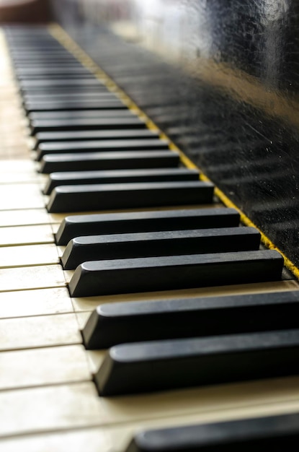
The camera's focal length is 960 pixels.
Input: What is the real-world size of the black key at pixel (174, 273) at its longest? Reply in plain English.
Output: Lengthwise, the black key at pixel (174, 273) comes in at around 9.3 cm.
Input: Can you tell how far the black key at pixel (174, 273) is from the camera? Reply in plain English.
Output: The z-distance from the camera to the black key at pixel (174, 273) is 41.8 cm.
